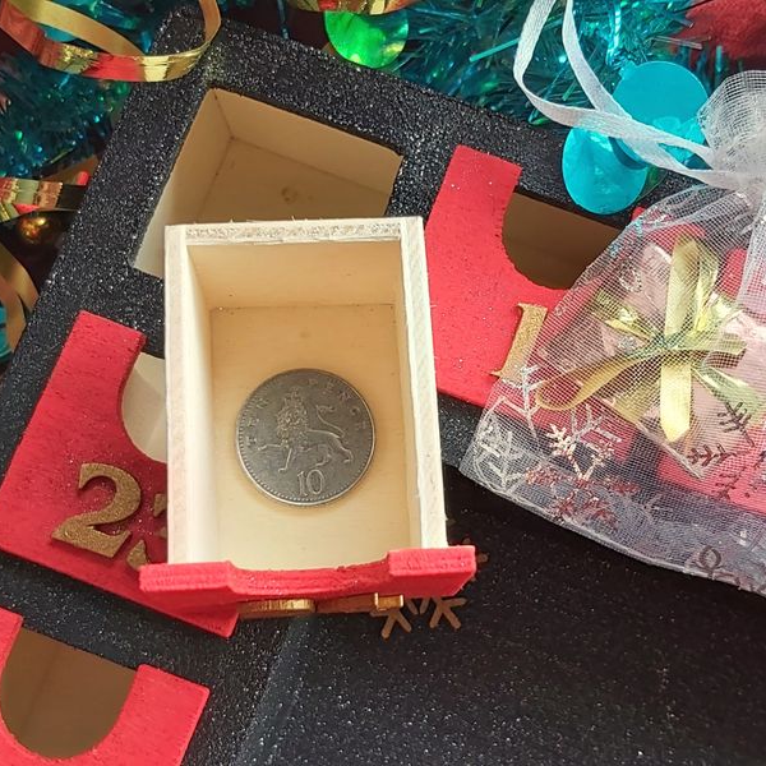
the teal plastic disc ornament @ (x=612, y=158) measured length (cm) ... 3
the gold curling ribbon @ (x=669, y=349) width across (cm) ... 3
